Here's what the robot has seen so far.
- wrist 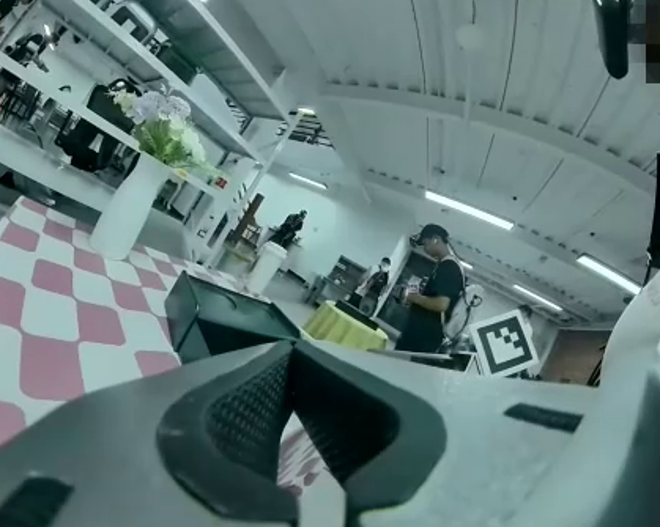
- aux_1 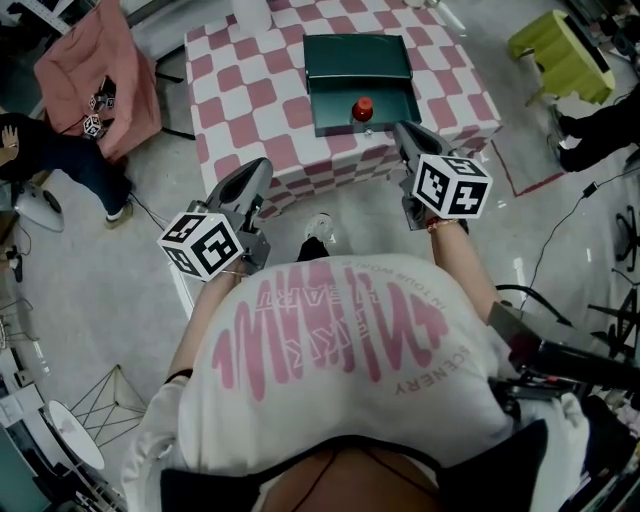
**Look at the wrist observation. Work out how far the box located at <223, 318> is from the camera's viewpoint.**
0.37 m.

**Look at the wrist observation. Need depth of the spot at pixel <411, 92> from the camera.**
2.03 m.

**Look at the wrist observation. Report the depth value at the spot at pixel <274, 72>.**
2.44 m.

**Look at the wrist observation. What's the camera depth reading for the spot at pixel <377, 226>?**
4.77 m.

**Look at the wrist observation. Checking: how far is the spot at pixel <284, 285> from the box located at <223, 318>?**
4.34 m.

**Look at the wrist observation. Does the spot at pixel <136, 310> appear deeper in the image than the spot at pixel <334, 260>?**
No.

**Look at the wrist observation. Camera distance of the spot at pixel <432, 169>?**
3.23 m.

